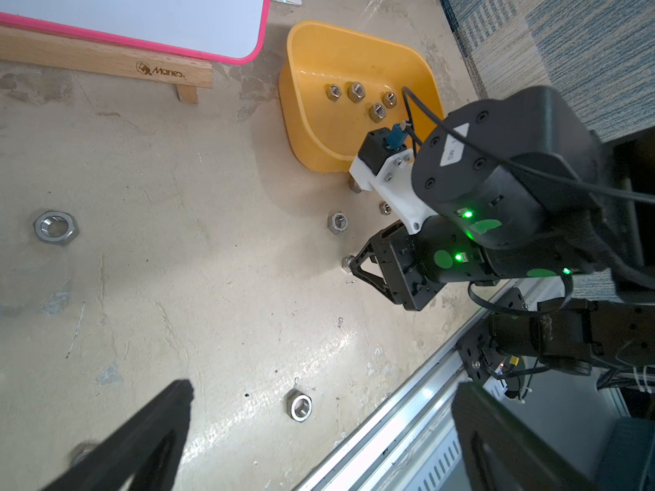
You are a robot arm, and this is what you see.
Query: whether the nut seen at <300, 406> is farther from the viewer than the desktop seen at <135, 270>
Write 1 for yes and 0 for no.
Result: 1
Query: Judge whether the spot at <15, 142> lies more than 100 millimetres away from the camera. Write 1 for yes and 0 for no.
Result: 1
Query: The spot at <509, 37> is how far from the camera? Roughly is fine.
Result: 555 millimetres
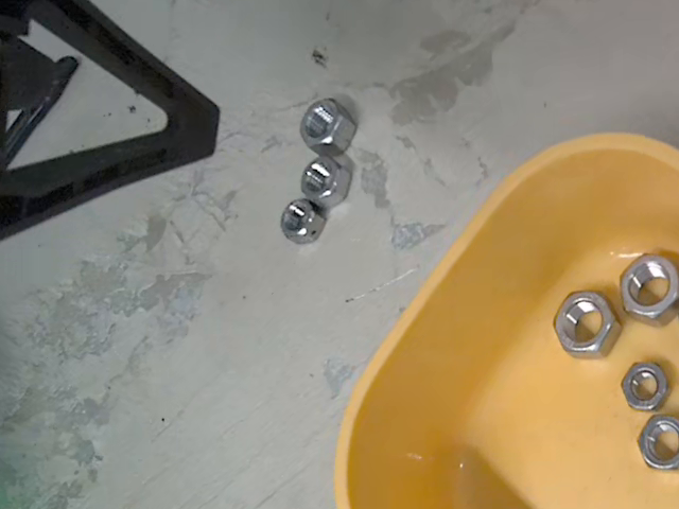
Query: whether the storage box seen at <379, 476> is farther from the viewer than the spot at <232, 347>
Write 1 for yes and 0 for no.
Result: 0
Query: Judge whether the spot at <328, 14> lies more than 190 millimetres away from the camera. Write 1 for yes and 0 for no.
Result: 1
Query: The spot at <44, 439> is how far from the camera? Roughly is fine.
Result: 459 millimetres
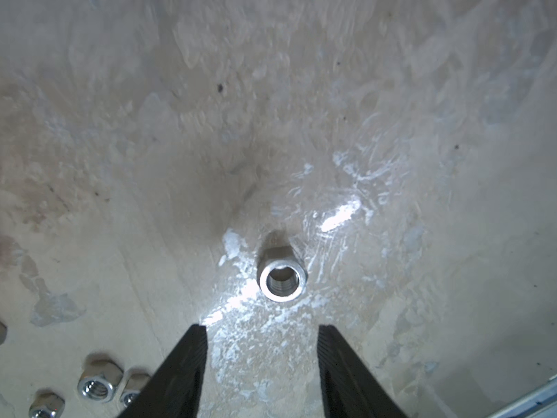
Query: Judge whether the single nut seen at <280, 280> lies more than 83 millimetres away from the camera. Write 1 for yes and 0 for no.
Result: 1
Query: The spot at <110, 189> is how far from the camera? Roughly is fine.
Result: 114 millimetres
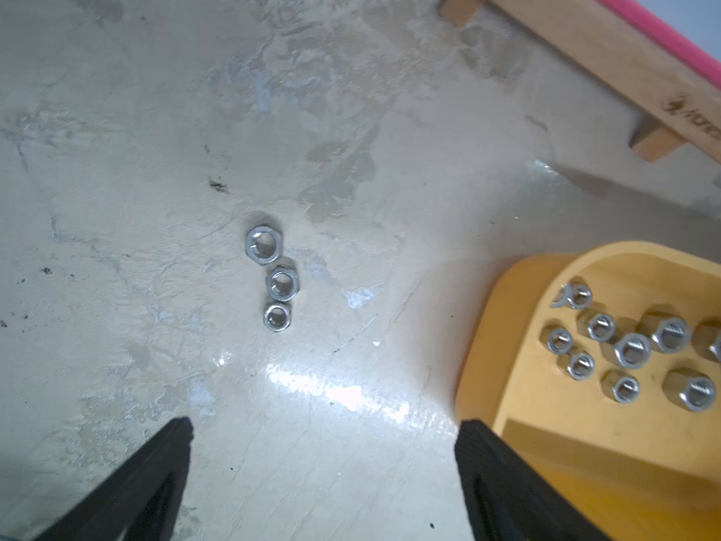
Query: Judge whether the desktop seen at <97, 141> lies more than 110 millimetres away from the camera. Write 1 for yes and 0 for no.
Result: 1
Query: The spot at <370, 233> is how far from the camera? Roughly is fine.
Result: 212 millimetres
